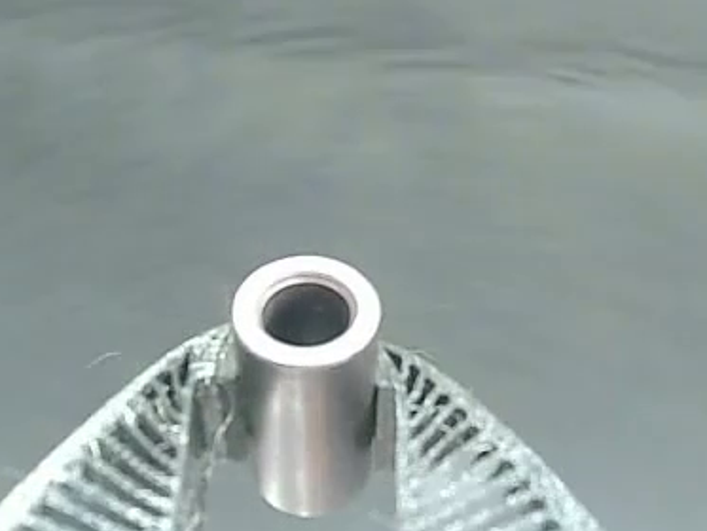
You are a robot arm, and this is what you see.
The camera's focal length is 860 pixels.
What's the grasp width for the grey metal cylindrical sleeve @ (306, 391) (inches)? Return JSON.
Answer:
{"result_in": 0.8}
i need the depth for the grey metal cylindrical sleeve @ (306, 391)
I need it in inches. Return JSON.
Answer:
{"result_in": 4.3}
